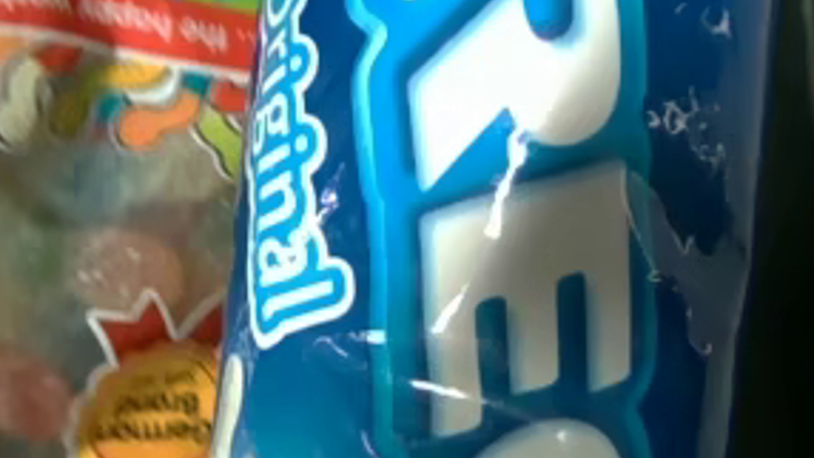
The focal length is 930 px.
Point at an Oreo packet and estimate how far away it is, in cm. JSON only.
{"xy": [473, 439], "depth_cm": 6.0}
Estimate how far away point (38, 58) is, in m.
0.117
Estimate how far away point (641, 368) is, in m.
0.061
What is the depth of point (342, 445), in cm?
6.2
